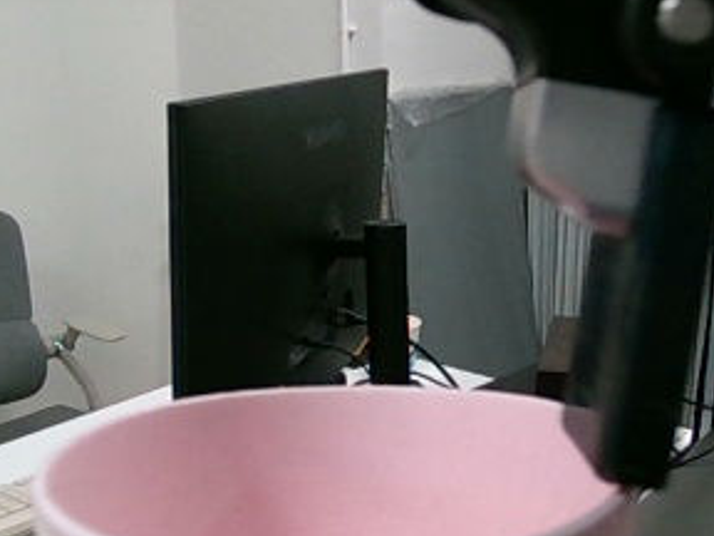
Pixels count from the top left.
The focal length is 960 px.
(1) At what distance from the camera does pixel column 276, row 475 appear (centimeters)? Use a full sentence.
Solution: Pixel column 276, row 475 appears at a camera distance of 14.7 centimeters.
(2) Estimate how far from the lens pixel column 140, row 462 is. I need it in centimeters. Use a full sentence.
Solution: Pixel column 140, row 462 lies at roughly 13.2 centimeters from the camera.
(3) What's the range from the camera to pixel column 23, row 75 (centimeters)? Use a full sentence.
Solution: Looking through the camera, pixel column 23, row 75 is about 237.0 centimeters away.
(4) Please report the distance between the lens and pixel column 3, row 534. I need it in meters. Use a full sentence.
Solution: Pixel column 3, row 534 sits 1.010 meters from the camera.
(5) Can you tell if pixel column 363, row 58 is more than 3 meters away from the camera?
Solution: No.
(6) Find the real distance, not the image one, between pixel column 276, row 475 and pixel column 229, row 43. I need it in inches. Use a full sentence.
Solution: The straight-line distance between pixel column 276, row 475 and pixel column 229, row 43 is 98.1 inches.
